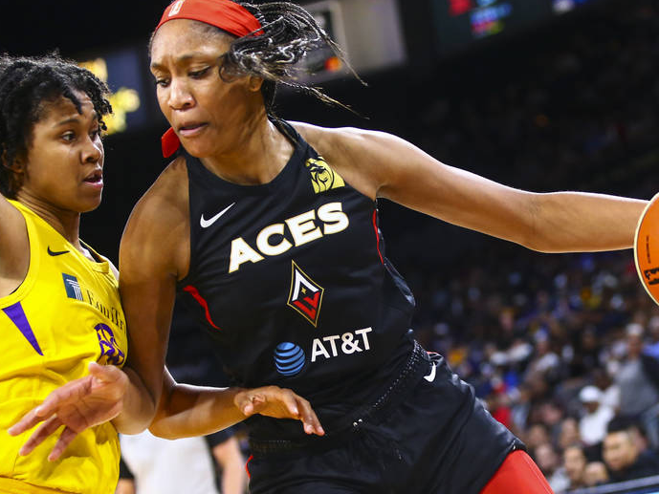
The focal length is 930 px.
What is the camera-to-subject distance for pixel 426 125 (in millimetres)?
17410

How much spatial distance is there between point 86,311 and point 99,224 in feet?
53.2

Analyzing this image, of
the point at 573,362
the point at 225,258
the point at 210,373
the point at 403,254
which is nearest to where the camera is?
the point at 225,258

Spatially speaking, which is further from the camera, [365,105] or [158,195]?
[365,105]

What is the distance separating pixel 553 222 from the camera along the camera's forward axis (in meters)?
2.78

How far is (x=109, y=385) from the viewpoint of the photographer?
2.13 metres

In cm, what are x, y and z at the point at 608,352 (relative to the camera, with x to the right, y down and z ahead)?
(300, 113, 1006)

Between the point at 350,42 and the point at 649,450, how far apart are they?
30.9 feet

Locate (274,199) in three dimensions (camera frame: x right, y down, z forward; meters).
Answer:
(-0.15, -0.13, 2.51)

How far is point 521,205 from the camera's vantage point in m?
2.77

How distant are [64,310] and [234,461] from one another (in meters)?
2.98

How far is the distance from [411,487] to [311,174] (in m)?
0.89

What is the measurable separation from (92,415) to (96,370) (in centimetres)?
17

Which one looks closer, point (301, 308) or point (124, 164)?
point (301, 308)

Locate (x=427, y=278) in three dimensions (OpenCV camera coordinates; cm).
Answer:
(165, 53, 1579)

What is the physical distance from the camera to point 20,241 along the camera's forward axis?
226 centimetres

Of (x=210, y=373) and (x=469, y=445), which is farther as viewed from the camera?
(x=210, y=373)

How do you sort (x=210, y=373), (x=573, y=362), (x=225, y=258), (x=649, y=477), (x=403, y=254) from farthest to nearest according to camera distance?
1. (x=403, y=254)
2. (x=210, y=373)
3. (x=573, y=362)
4. (x=649, y=477)
5. (x=225, y=258)

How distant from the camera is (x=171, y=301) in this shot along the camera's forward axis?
2547 mm

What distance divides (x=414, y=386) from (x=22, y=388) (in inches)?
41.2

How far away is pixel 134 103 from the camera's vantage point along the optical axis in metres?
15.2

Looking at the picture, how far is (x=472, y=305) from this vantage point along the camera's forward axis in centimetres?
1387

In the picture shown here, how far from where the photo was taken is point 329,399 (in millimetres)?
2509
